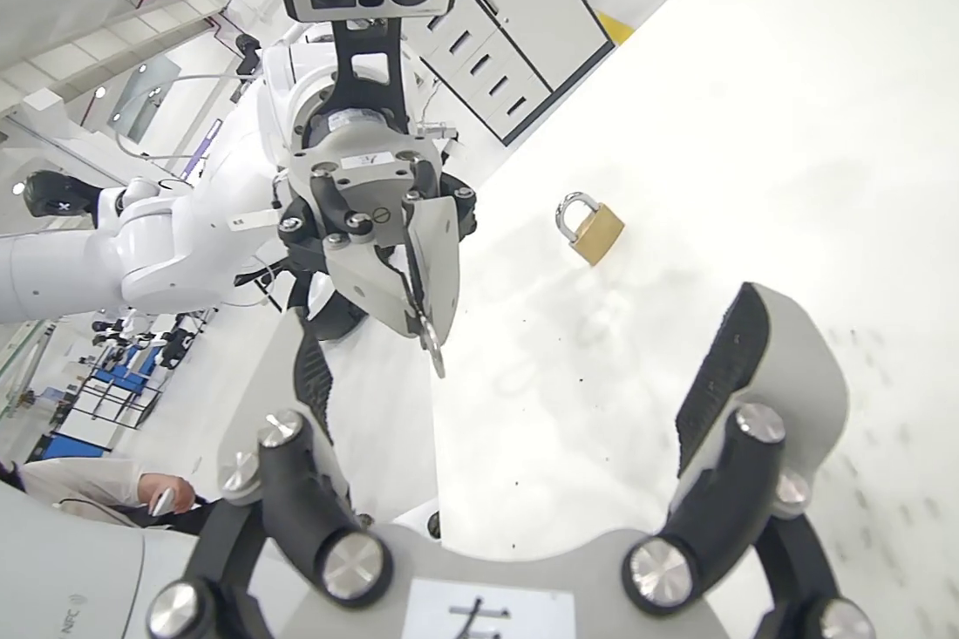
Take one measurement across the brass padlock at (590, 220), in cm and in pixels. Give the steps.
Actual size ≈ 4.3 cm
Opposite edges: (569, 243), (605, 204)
Size in pixels = sqrt((605 - 569)^2 + (243 - 204)^2) = 53 px
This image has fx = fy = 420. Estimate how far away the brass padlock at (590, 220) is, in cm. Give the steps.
Distance = focal length * actual size / size in pixels = 420 * 4.3 / 53 = 34.1 cm
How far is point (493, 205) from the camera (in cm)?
54.4
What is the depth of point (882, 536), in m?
0.153
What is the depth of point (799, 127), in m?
0.275
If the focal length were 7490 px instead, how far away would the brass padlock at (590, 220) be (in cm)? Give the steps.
Distance = focal length * actual size / size in pixels = 7490 * 4.3 / 53 = 607.7 cm
